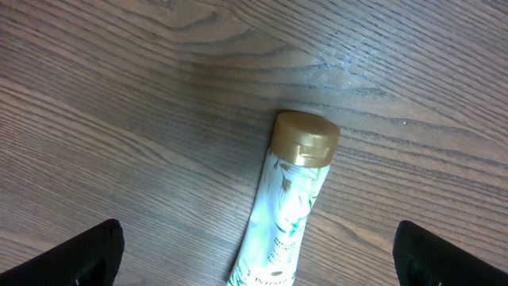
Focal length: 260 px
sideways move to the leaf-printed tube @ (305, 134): right 3.5 cm
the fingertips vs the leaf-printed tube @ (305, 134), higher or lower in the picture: lower
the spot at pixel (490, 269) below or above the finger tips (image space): below
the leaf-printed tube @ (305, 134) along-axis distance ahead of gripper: 8.6 cm
